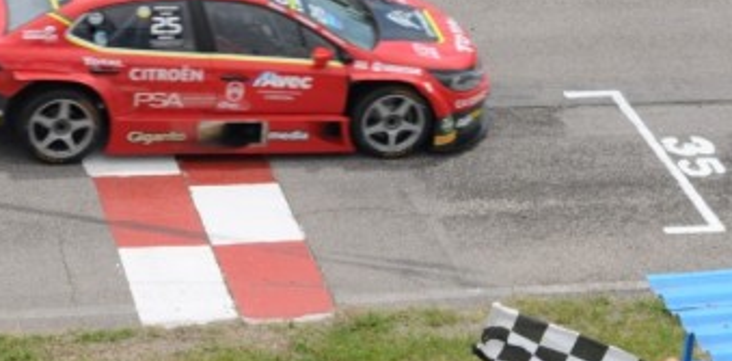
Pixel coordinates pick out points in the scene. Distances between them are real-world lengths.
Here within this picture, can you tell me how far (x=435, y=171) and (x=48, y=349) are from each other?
13.3ft

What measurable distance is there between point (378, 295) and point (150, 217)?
1796 mm

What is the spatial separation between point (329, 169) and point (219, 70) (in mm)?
1187

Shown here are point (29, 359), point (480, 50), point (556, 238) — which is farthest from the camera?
point (480, 50)

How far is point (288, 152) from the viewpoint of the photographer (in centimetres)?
1575

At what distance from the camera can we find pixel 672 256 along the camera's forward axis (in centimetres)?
1502

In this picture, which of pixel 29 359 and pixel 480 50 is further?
pixel 480 50

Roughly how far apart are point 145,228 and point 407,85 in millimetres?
2359

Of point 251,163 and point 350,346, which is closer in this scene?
point 350,346

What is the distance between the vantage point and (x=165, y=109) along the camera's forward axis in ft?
50.2

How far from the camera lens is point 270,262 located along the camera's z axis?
47.2ft

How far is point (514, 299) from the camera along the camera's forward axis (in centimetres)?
1415

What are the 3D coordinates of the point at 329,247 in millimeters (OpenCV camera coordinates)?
(-256, 466, 14702)

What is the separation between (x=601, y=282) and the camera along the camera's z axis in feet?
47.9

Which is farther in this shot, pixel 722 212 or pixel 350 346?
pixel 722 212

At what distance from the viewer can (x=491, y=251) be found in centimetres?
1487

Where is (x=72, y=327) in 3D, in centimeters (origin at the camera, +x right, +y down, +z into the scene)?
(-188, 94, 1344)

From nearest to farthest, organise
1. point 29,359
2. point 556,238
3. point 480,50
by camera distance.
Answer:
point 29,359
point 556,238
point 480,50

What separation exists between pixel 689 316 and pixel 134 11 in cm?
684

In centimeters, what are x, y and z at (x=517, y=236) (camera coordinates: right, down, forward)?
(107, 40, 1511)

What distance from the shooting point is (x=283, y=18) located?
15.5 m

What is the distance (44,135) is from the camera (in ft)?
50.1

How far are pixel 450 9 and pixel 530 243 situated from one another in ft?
13.2
